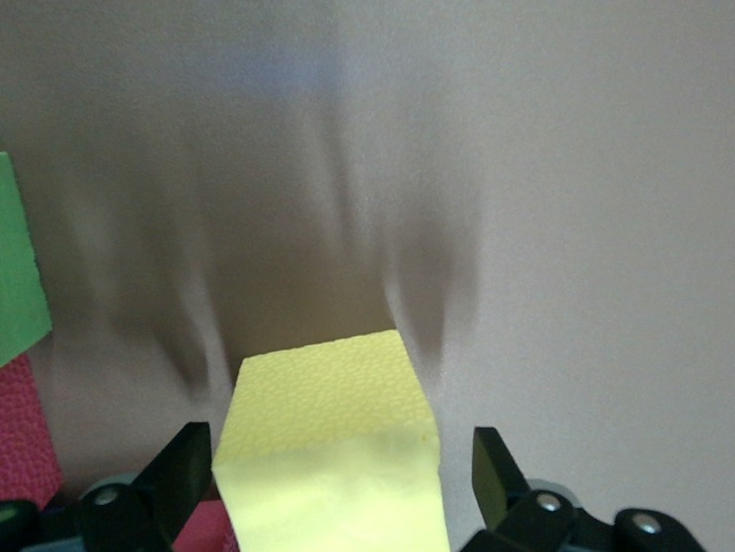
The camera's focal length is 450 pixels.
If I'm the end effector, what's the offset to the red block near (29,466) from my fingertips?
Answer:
left: 0.112 m / down: 0.003 m / back: 0.007 m
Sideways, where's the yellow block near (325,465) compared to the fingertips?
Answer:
left: 0.001 m
